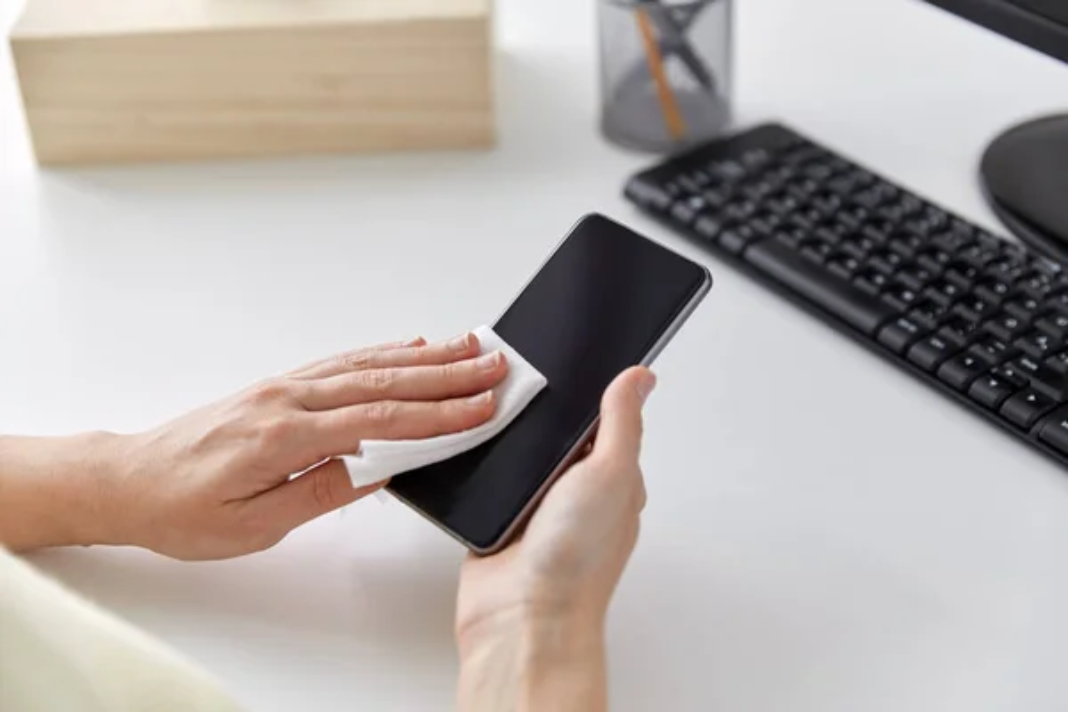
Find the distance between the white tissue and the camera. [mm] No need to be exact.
1042 mm.

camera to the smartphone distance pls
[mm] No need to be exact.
1073 mm.

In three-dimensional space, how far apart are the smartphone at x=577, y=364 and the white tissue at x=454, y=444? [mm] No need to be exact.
73 mm.

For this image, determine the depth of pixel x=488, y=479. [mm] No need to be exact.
1036 mm.

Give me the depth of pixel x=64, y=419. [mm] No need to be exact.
1163 mm.

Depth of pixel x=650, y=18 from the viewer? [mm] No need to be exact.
1345 mm.

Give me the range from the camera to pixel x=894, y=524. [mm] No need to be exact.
1091 mm.

